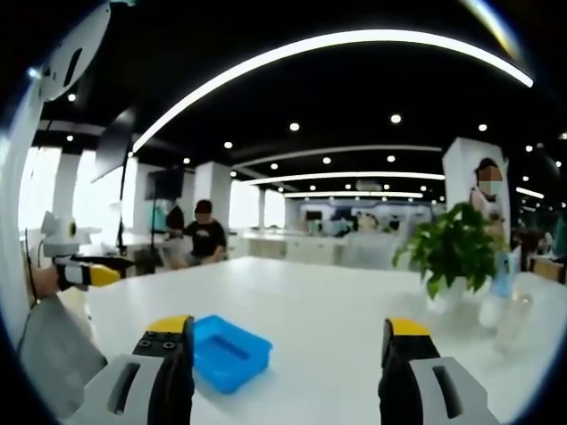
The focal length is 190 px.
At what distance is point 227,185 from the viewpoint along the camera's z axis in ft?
14.961

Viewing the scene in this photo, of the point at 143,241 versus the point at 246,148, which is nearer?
the point at 143,241

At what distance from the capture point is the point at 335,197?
16.662ft

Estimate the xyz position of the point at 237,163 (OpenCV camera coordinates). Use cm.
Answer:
(-115.9, -125.3, 462.8)

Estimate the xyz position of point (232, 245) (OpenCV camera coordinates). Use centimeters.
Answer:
(-81.6, 51.4, 291.6)

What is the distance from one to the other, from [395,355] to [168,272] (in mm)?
985

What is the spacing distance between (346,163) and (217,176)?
10.486 feet

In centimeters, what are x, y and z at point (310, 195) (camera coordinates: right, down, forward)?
(74.9, -46.7, 526.0)

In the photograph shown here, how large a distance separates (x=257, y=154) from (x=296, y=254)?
2.561 meters

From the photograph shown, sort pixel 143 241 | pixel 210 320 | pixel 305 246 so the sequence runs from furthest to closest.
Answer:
pixel 305 246, pixel 143 241, pixel 210 320

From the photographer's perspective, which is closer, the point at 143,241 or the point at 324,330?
the point at 324,330

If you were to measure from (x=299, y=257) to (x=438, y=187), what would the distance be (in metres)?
4.458

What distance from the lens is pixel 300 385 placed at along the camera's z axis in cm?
20.9

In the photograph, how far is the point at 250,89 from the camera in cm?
220.8

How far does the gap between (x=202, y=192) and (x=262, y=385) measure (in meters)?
4.497

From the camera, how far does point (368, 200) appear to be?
15.898 feet

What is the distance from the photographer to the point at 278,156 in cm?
423.5

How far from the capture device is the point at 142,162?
132.51 inches

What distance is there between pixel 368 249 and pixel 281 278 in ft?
3.622

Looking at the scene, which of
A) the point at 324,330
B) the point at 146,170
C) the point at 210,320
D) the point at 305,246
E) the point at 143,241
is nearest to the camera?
the point at 210,320

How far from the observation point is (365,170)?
14.928 ft

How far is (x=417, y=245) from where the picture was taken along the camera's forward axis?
491 mm

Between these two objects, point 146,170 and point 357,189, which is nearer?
point 146,170
